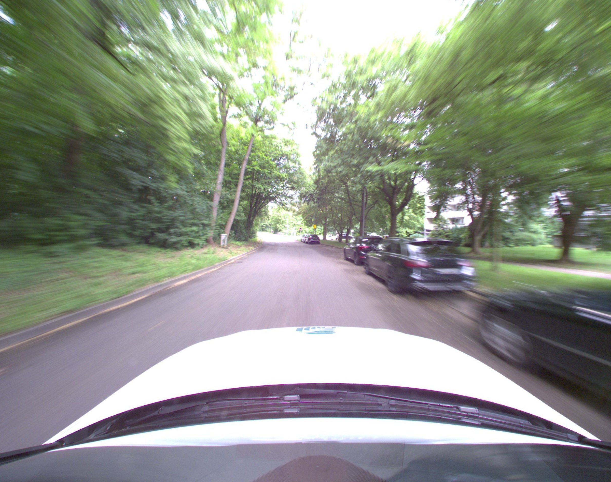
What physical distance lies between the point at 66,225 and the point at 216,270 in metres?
5.07

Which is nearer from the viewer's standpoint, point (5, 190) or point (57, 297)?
point (57, 297)

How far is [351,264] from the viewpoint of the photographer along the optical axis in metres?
12.5

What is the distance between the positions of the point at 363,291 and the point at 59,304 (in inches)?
256

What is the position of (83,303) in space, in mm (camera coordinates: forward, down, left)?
(4923, 1188, 4248)

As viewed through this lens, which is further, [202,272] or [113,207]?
[113,207]

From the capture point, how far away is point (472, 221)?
1979cm

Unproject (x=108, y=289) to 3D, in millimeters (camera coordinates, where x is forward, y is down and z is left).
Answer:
(6172, 1162, 4759)

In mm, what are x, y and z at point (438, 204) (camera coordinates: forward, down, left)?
(27079, -4048, -14916)

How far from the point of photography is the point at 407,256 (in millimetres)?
5808

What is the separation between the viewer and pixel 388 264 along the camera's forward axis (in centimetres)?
682

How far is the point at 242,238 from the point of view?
93.3 feet

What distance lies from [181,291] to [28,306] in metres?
2.80

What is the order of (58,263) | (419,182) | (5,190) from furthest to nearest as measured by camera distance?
(419,182) → (5,190) → (58,263)

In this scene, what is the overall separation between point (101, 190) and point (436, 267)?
39.8ft

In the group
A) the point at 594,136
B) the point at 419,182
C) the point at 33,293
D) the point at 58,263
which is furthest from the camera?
the point at 419,182

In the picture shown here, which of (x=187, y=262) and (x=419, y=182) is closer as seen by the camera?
(x=187, y=262)

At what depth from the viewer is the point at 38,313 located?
4451mm

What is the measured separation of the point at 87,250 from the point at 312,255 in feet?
40.4

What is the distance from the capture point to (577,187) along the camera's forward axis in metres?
6.76

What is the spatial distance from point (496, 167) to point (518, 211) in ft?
60.7

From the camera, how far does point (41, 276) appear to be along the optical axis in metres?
5.87

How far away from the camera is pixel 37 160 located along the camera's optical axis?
704cm
